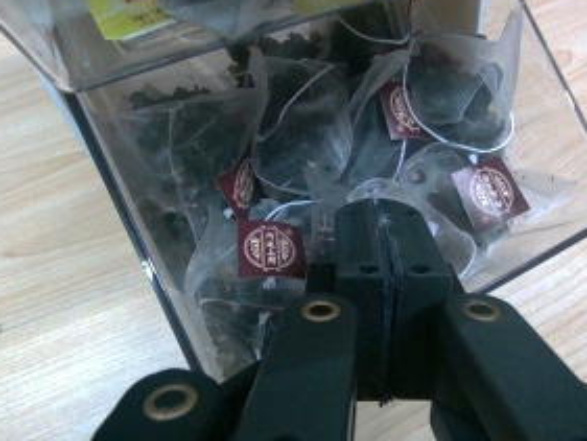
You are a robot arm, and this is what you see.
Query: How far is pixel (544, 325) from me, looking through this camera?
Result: Estimated at 18.5 cm.
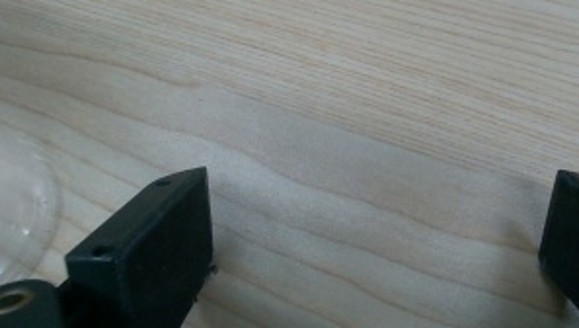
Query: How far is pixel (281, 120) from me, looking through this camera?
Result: Estimated at 12.2 cm.
